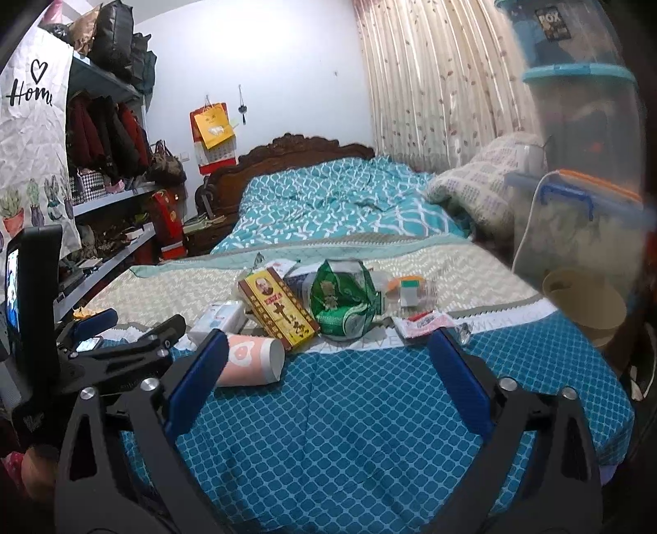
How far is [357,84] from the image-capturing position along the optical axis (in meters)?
2.16

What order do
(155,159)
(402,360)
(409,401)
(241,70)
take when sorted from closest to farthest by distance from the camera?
(409,401) < (402,360) < (155,159) < (241,70)

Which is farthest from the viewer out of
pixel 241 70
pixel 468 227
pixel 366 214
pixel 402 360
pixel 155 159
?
pixel 241 70

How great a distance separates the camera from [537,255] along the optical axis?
1.639ft

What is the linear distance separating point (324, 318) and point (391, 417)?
0.534ft

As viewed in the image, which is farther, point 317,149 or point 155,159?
point 317,149

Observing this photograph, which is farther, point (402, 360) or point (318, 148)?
point (318, 148)

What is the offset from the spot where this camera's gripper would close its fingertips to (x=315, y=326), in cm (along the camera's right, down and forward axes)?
(-1.9, 4.8, 20.4)

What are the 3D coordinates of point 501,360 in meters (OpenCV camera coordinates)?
(0.209, 0.118, 0.237)

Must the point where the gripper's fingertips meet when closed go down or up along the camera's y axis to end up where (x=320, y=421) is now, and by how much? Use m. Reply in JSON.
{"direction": "down", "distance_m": 0.120}

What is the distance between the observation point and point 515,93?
81.0 centimetres

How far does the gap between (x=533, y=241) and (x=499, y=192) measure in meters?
0.20

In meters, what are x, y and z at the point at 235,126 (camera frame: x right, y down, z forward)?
(-0.888, -1.302, 2.039)

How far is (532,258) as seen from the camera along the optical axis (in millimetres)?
521

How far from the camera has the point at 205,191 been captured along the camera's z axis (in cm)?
211.7

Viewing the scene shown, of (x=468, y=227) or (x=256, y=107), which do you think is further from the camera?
(x=256, y=107)

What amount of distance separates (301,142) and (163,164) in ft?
4.23

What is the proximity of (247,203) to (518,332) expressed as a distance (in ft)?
6.06

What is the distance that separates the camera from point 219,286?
1.861 ft

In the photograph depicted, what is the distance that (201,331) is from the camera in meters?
0.33

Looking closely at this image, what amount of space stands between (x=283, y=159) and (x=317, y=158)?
1.068 feet

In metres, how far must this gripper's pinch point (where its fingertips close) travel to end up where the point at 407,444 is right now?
0.15

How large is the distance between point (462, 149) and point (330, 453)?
5.827 feet

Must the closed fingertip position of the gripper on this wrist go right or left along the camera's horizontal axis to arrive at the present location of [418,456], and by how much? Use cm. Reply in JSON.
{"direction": "right", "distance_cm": 7.7}

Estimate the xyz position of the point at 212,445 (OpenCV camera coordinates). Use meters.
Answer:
(-0.118, 0.185, 0.187)

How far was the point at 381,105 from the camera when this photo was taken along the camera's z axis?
2117mm

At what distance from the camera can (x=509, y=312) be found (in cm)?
31.5
